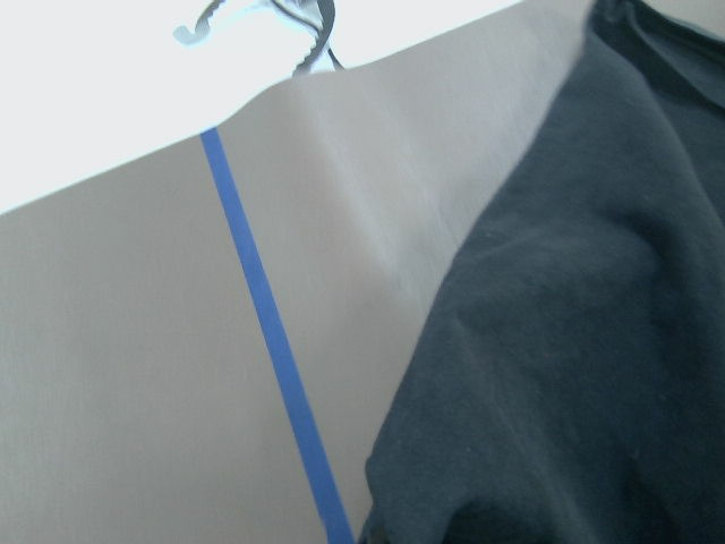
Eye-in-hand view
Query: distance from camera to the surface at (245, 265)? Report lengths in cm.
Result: Approx. 27 centimetres.
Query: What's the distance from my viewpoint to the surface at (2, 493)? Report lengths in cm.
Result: Approx. 24 centimetres.
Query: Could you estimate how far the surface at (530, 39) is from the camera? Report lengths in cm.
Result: Approx. 30 centimetres.
